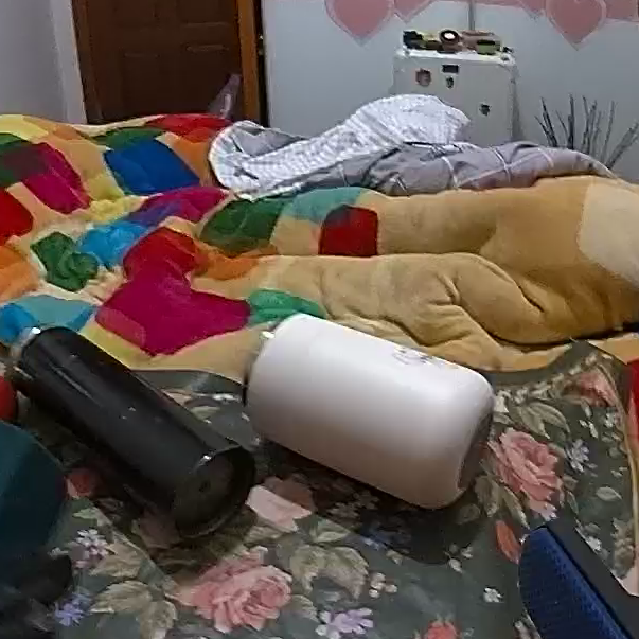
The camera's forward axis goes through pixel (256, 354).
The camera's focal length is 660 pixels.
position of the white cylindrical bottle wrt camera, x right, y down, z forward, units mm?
(69, 34, 353)
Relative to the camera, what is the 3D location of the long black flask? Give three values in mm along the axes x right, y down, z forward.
(-56, 51, 367)
